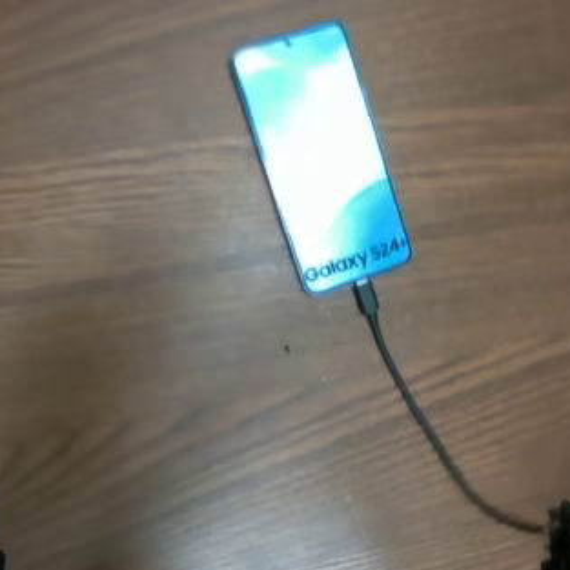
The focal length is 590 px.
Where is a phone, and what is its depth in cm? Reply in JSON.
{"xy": [297, 79], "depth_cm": 36.6}
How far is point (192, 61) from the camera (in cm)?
36.3
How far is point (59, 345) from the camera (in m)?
0.36
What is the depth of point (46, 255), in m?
0.36
